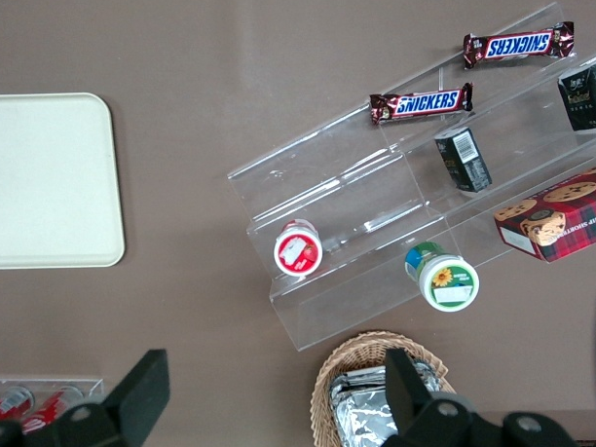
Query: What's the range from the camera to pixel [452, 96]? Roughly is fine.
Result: About 50 cm
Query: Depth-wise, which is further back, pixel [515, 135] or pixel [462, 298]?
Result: Pixel [515, 135]
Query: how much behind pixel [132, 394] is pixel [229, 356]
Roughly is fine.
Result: About 51 cm
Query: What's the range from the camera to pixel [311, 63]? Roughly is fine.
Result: About 54 cm
